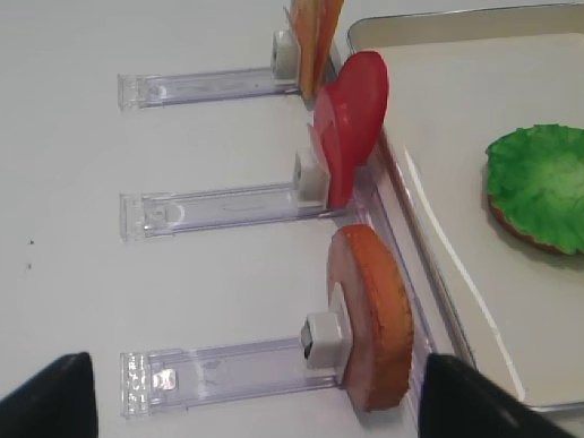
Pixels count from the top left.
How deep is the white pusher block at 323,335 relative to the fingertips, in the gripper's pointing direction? Approx. 153 mm.
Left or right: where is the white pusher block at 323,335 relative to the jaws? I'm going with right.
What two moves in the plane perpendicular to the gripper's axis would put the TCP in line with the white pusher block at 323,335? Shift 37 mm to the right and 81 mm down.
